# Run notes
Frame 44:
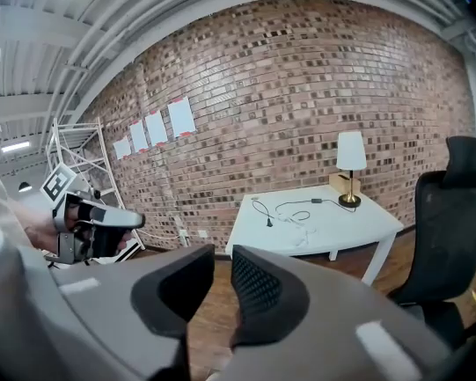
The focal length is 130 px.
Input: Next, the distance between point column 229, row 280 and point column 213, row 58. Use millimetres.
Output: 1911 mm
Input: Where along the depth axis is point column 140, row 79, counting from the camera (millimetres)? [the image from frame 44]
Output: 832 mm
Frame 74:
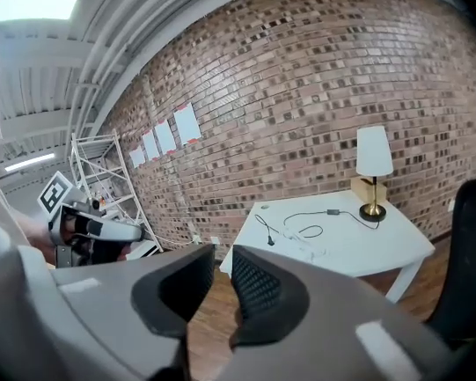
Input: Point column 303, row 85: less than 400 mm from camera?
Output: nope
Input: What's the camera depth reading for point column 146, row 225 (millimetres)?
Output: 1667 mm
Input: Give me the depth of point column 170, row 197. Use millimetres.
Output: 1327 mm
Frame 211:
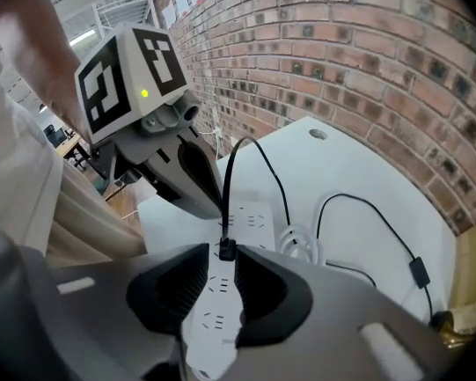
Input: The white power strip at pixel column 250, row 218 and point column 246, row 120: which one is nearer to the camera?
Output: the white power strip at pixel column 250, row 218
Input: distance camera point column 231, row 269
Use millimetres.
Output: 150 mm
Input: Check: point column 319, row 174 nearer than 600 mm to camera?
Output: yep
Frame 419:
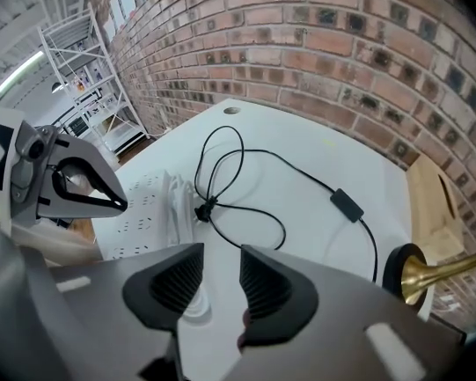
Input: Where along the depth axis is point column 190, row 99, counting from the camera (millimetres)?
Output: 599 mm
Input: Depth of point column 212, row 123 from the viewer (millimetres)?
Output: 361 mm
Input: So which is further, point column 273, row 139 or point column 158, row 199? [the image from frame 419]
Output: point column 273, row 139
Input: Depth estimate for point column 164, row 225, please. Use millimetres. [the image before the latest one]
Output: 219 mm
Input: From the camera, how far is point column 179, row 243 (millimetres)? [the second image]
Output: 1588 mm
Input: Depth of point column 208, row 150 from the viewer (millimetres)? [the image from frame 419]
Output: 294 mm
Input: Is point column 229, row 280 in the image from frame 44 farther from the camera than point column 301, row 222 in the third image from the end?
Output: yep
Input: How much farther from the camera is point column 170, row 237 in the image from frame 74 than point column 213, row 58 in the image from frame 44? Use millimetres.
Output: 891 mm
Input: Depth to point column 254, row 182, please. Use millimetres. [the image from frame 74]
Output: 952 mm
